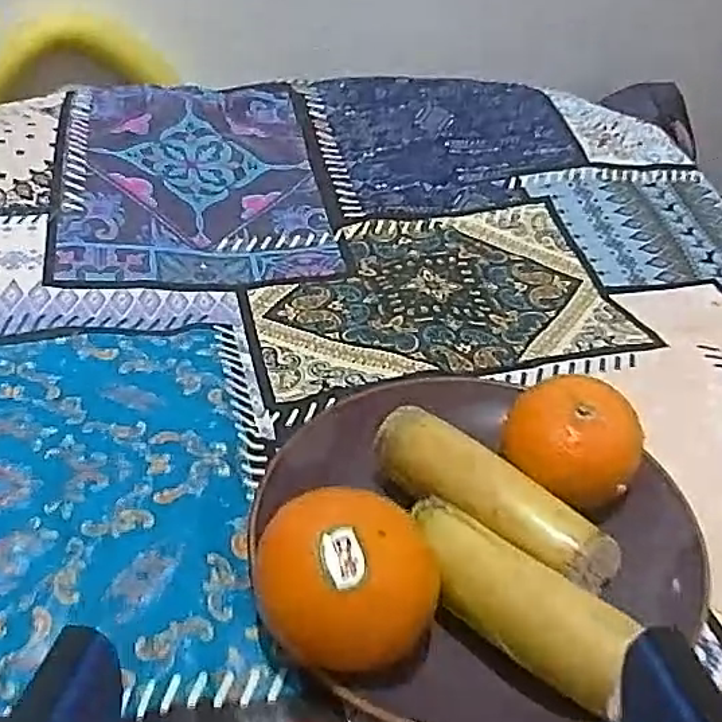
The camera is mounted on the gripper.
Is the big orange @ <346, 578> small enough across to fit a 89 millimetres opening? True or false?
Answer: True
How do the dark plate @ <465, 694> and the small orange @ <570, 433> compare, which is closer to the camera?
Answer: dark plate
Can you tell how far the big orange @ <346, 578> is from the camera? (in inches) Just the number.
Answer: 10.4
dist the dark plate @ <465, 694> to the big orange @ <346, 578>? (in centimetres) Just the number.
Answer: 7.5
